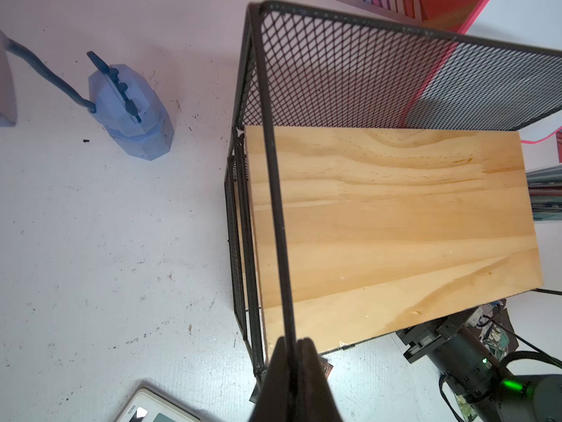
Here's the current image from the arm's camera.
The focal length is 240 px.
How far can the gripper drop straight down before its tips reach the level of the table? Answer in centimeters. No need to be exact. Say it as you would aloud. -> Twenty-three centimetres
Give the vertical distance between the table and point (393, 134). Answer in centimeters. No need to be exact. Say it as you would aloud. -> Seventeen centimetres
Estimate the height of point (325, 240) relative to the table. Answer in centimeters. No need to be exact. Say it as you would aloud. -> Seventeen centimetres
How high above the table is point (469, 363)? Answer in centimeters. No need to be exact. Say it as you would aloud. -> Twelve centimetres
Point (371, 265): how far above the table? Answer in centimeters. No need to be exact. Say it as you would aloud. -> Seventeen centimetres
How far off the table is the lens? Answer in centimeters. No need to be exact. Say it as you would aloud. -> Thirty-two centimetres
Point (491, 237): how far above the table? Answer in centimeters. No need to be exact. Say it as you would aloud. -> Seventeen centimetres
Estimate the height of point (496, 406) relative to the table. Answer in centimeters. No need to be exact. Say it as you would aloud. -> Fourteen centimetres
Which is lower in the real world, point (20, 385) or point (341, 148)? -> Point (20, 385)
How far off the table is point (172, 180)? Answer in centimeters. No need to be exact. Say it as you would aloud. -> Zero centimetres
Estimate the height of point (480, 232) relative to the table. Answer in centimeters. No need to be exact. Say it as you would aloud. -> Seventeen centimetres
